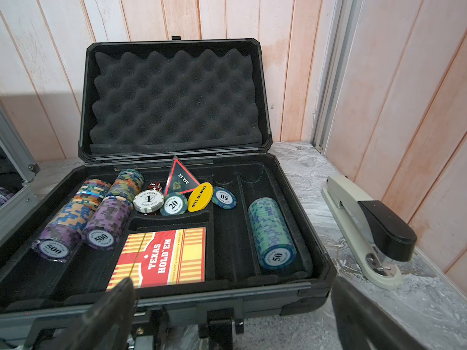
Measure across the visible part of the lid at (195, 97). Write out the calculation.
True size ≈ 33.0 cm
Edges: (83, 103), (265, 94)
Size in the image = √((265 - 83)² + (103 - 94)²) = 182 px
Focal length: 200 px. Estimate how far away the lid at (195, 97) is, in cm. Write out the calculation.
Distance = focal length · true size / size in the image = 200 · 33.0 / 182 = 36.3 cm
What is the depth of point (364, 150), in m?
0.401
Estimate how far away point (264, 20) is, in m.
0.400
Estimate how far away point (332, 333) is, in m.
0.180
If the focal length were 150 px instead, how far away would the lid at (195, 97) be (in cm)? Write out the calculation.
Distance = focal length · true size / size in the image = 150 · 33.0 / 182 = 27.2 cm
